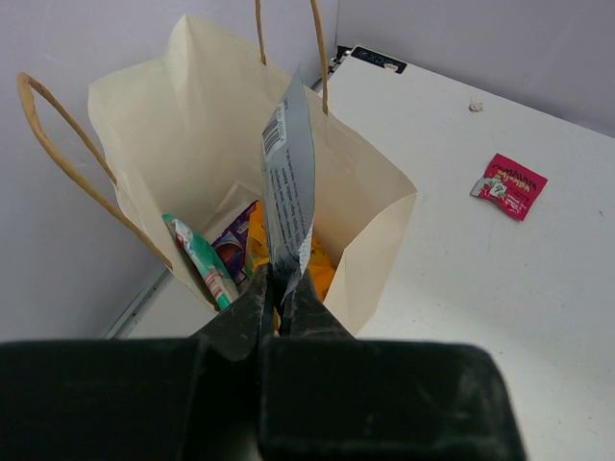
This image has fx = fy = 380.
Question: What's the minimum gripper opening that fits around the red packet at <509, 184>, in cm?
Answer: about 8.3 cm

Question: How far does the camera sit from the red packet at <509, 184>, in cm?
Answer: about 59.2 cm

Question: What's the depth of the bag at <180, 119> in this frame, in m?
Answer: about 0.358 m

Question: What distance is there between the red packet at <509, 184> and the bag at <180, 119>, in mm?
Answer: about 504 mm

